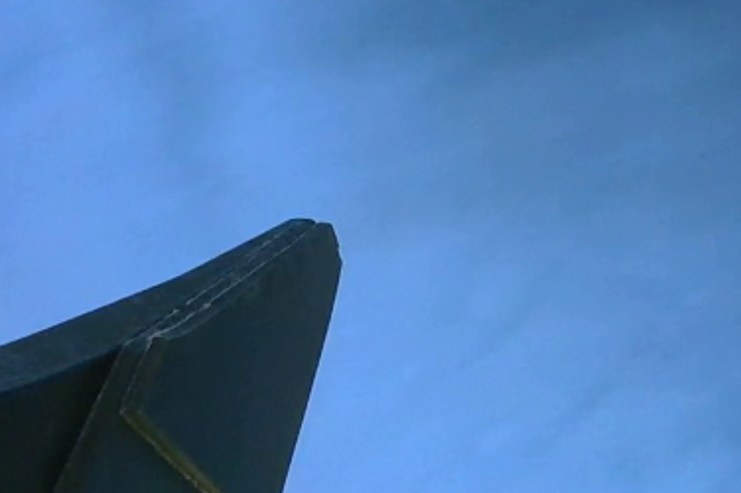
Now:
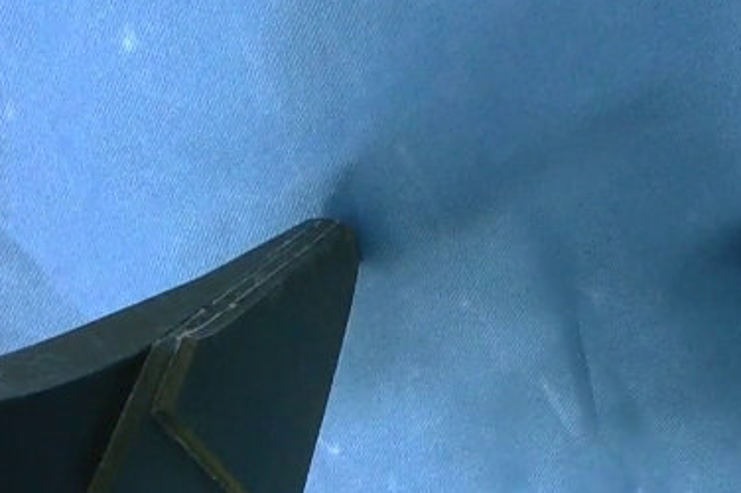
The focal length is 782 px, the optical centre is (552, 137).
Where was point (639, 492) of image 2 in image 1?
out of view
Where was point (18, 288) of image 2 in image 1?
out of view
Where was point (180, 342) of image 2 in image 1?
on the gripper
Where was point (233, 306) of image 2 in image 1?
on the gripper
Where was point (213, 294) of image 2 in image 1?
on the gripper
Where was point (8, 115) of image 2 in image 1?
out of view
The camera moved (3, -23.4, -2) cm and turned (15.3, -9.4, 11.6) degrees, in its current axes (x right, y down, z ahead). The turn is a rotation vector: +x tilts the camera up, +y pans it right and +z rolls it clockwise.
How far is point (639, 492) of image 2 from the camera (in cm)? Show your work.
In image 1: out of view, so can't triangulate
Depth by eye ≈ 16.0 cm
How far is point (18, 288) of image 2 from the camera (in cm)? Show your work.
In image 1: out of view, so can't triangulate
Depth by eye ≈ 15.1 cm
